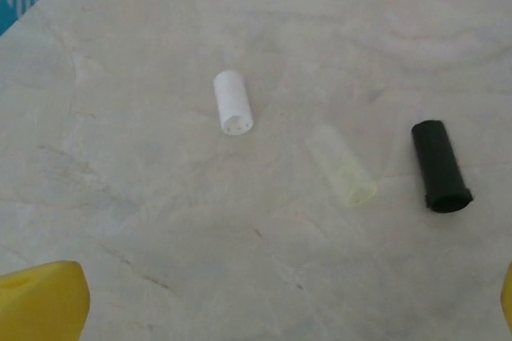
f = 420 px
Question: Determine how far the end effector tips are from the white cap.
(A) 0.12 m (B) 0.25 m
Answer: A

